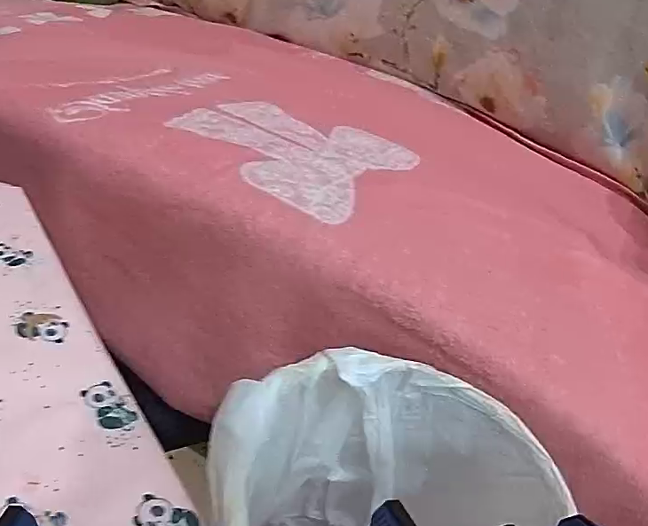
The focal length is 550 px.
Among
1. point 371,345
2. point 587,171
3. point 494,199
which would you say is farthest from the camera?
point 587,171

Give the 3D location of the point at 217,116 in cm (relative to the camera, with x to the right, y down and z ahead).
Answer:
(-11.0, -16.3, 57.8)

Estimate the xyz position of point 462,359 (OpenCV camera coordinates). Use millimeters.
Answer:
(106, 69, 402)

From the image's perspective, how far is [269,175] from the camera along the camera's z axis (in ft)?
1.598

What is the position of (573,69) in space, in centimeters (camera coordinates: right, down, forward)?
(44.7, -34.9, 84.7)

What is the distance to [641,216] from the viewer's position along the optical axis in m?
0.856

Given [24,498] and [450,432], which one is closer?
[24,498]

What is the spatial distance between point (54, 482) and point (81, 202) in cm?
33.2

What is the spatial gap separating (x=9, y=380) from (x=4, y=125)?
36.7cm

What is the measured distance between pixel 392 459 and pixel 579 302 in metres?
0.256

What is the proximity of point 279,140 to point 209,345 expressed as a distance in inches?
9.10

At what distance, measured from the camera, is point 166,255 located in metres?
0.477

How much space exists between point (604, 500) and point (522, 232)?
0.303 metres

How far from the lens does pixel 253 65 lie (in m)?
0.817

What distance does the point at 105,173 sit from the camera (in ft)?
1.554

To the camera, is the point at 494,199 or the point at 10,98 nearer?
the point at 10,98

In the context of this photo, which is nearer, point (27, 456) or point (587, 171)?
point (27, 456)

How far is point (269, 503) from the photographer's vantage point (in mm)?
408

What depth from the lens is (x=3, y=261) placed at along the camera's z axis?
1.164 ft

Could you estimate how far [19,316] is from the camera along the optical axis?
315mm

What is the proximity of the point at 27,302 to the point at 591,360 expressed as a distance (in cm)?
45.5

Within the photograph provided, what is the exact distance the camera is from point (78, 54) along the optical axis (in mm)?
669

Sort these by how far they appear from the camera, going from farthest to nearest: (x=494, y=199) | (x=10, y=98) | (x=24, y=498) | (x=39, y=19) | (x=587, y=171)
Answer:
(x=587, y=171) > (x=39, y=19) > (x=494, y=199) > (x=10, y=98) > (x=24, y=498)
